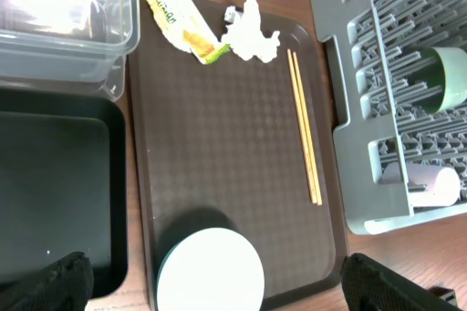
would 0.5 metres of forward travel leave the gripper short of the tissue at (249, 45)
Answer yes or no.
No.

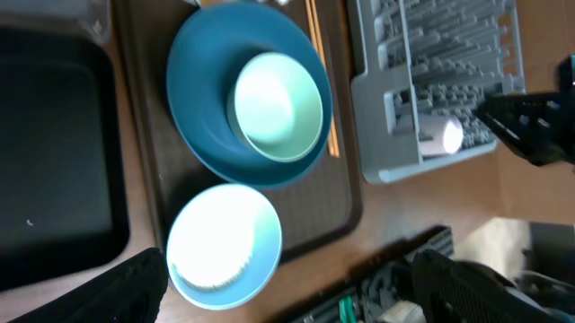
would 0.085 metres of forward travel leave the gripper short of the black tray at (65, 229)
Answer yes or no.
Yes.

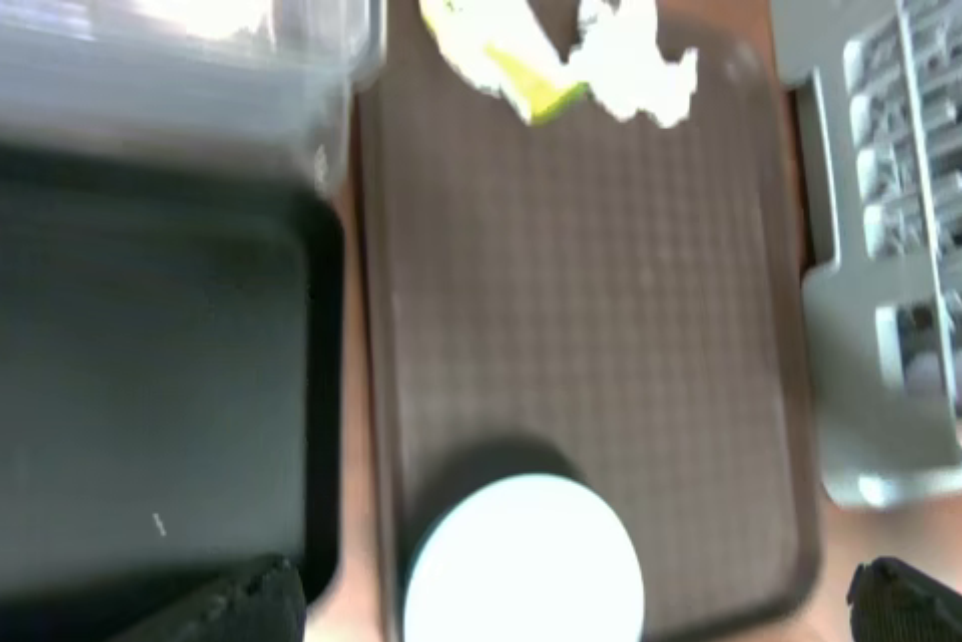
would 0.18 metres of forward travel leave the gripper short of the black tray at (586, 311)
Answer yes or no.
Yes.

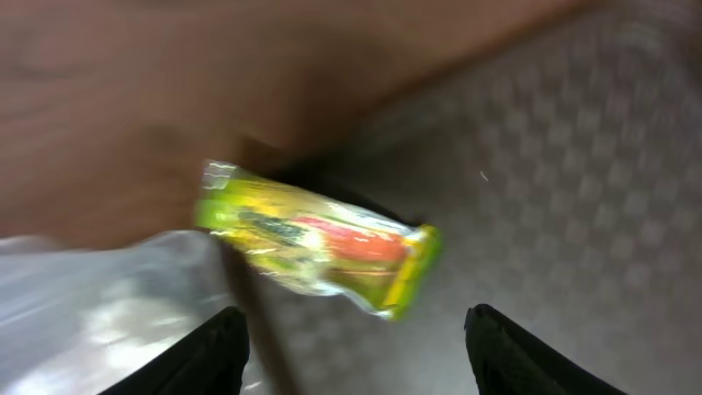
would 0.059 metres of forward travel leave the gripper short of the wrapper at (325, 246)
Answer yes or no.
Yes.

